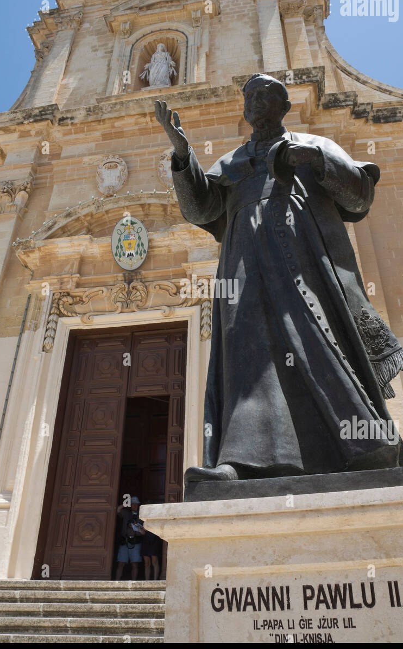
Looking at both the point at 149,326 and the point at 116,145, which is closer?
the point at 149,326

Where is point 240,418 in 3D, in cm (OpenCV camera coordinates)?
(16, 38, 215)

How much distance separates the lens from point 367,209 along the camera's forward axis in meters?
2.75

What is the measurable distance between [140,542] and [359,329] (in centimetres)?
593

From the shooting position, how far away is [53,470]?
7382 millimetres

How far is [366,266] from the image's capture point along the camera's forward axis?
8315 mm

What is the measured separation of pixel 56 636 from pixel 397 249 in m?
7.34

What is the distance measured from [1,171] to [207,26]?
6.04 m

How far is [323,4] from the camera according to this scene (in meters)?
13.2

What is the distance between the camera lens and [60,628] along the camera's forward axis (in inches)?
166

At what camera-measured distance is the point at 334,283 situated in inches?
94.1

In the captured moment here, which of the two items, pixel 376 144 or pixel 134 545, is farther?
pixel 376 144

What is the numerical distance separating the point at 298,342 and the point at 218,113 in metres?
8.67

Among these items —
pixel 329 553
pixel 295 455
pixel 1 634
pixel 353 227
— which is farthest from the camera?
pixel 353 227

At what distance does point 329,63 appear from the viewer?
12.2 meters

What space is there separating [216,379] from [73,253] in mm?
6735

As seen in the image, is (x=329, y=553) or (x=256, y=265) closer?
(x=329, y=553)

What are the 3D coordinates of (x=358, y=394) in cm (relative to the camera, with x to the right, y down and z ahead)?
(61, 27, 205)

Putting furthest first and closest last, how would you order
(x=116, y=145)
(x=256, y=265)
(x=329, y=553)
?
(x=116, y=145)
(x=256, y=265)
(x=329, y=553)

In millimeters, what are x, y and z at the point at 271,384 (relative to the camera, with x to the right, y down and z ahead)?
(295, 251, 2202)

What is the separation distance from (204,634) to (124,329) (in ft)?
22.6

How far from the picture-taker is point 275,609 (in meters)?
1.65

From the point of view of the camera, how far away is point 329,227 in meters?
2.63
